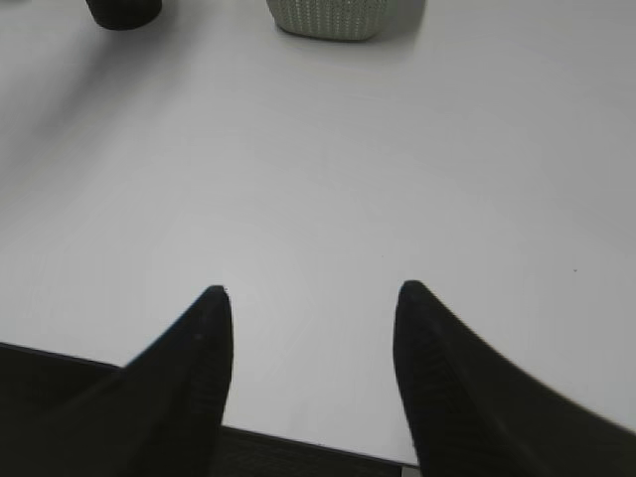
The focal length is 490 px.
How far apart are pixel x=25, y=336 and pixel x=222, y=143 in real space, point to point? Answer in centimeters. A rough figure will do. 22 centimeters.
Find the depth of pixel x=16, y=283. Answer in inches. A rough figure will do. 15 inches.
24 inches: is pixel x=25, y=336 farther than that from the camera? No.
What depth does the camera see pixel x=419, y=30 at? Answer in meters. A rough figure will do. 0.52 meters.
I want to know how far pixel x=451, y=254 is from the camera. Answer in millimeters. 380 millimeters.
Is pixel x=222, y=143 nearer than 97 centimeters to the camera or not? Yes.
